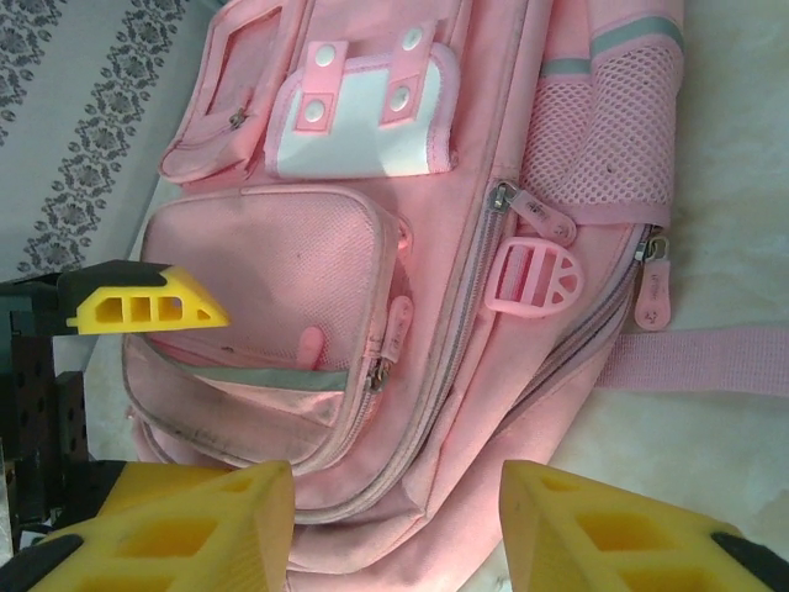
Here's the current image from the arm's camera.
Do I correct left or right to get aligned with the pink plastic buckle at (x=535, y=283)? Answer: right
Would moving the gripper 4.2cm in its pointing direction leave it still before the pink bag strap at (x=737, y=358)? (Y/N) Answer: Y
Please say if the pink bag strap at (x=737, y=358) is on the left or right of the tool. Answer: right
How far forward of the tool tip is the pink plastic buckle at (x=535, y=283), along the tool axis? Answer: 115mm
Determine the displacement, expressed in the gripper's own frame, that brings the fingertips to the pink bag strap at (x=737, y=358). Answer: right: 133mm, then down: 29mm, then forward: 89mm
